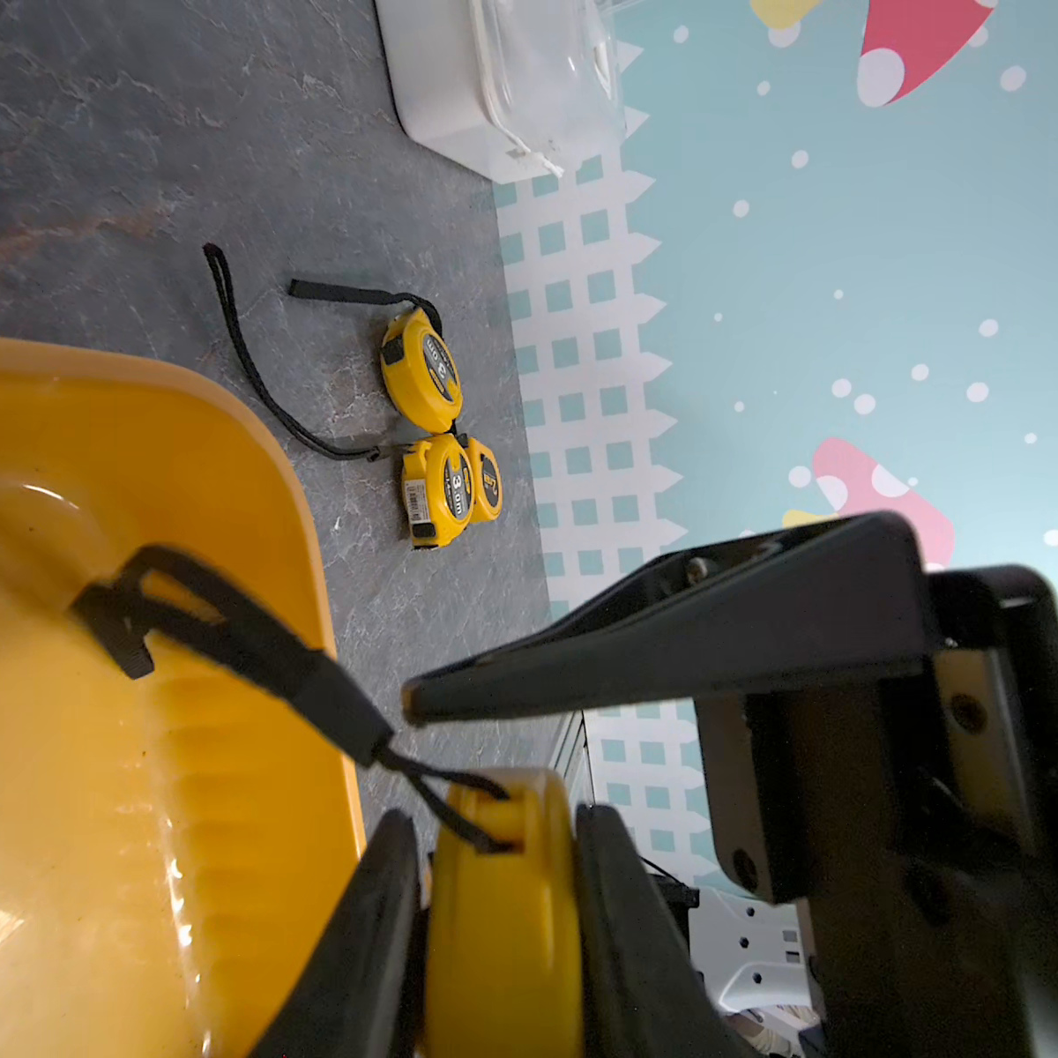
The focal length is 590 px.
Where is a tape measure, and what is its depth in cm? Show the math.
Pixel: (502, 926)
Endpoints: (430, 913), (577, 913)
Span in the image = 577 - 430 = 147 px
True span ≈ 1.9 cm
Depth = focal length * true span / span in the image = 590 * 1.9 / 147 = 7.6 cm
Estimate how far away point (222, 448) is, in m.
0.161
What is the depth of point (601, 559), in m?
0.716
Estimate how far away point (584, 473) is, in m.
0.705
